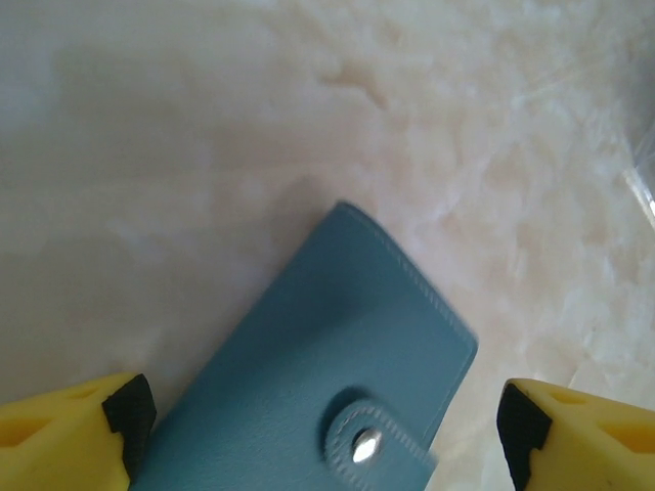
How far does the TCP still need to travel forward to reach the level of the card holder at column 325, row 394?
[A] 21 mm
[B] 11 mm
B
